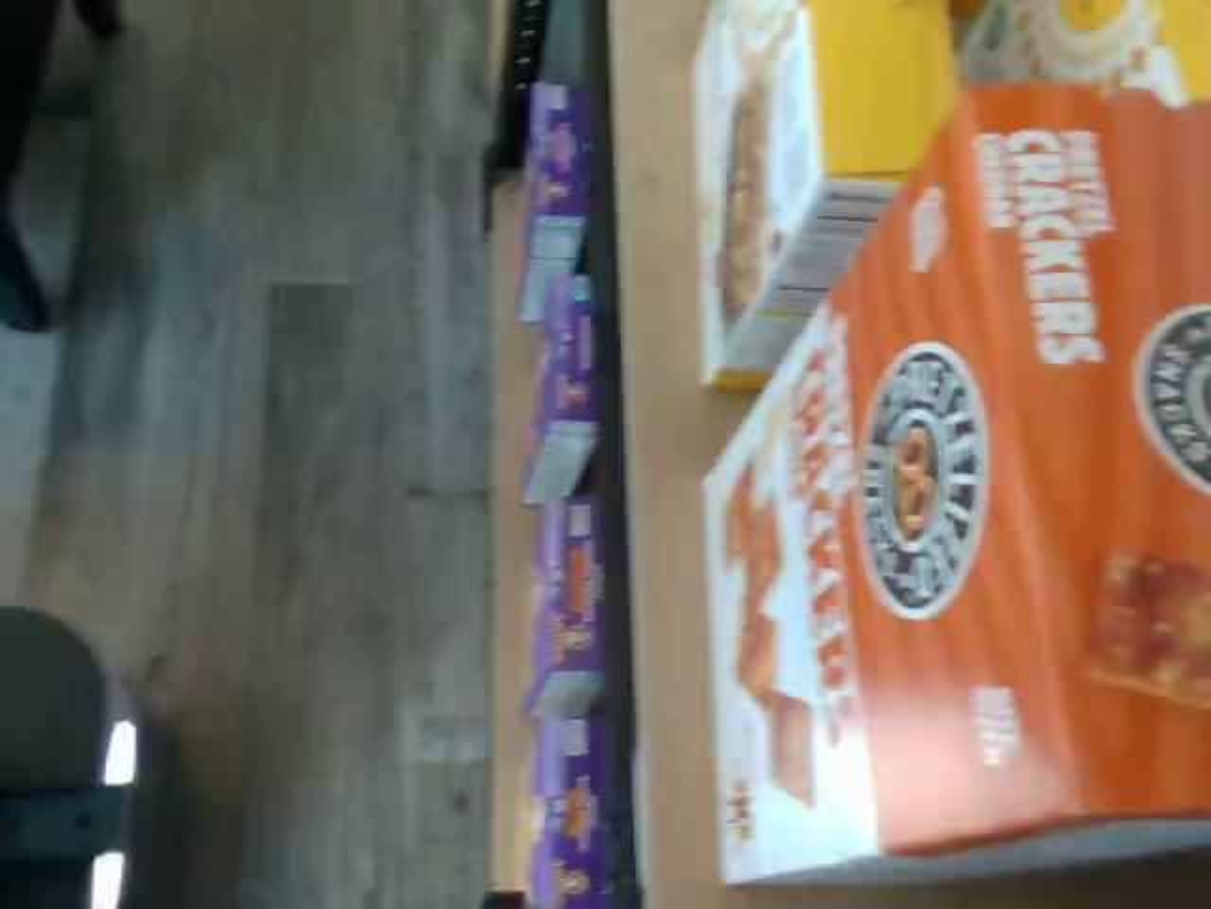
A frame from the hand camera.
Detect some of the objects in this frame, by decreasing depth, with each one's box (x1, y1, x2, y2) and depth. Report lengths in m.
1. small purple box: [518, 81, 587, 324], 0.998 m
2. small purple box: [522, 276, 598, 506], 0.940 m
3. small purple box: [526, 496, 604, 718], 0.852 m
4. small purple box: [530, 718, 609, 909], 0.794 m
5. yellow snack box: [694, 0, 957, 390], 0.327 m
6. orange pretzel crackers box: [708, 85, 1211, 882], 0.208 m

